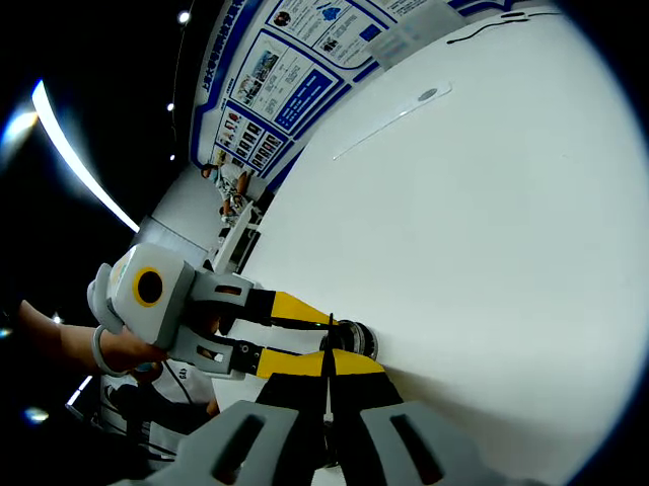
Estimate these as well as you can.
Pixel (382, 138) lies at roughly 12.0 inches from the camera.
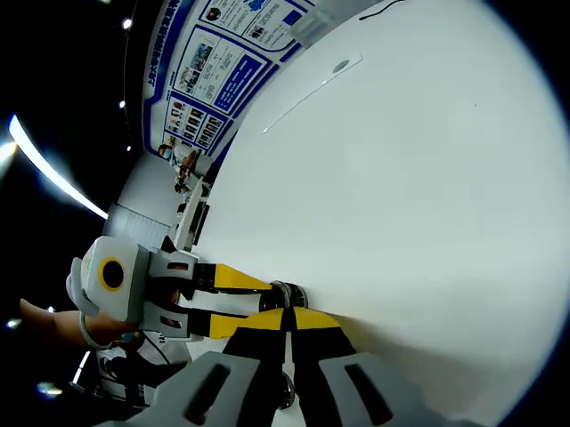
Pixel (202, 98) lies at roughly 79.2 inches from the camera.
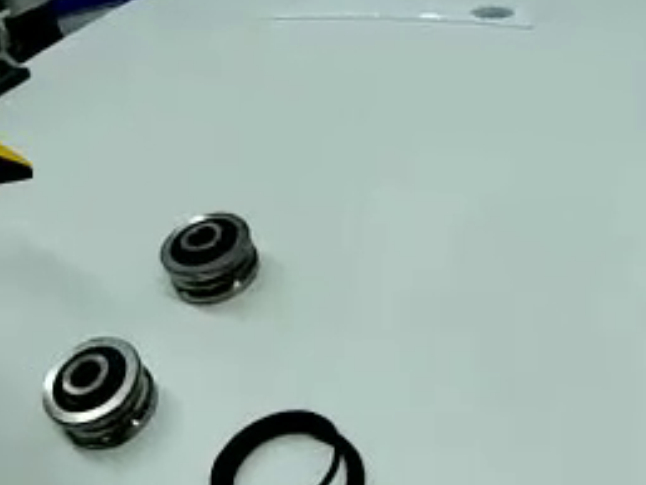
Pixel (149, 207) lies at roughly 11.7 inches from the camera.
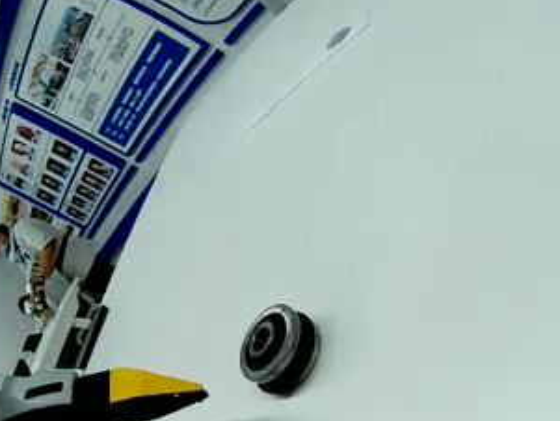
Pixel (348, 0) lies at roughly 19.8 inches from the camera.
